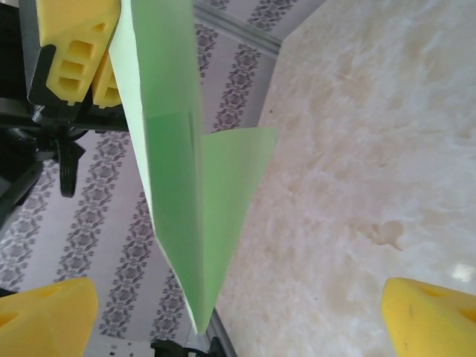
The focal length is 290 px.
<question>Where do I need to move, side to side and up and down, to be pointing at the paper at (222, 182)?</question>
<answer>7 millimeters to the left, 18 millimeters up</answer>
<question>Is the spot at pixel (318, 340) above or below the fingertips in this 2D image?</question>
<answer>below</answer>
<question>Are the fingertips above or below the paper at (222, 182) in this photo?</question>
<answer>below</answer>
